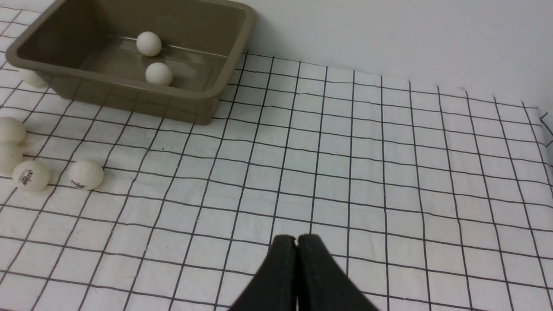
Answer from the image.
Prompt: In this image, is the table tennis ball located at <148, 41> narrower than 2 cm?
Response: No.

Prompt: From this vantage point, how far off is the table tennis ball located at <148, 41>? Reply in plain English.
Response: It's 65.6 cm away.

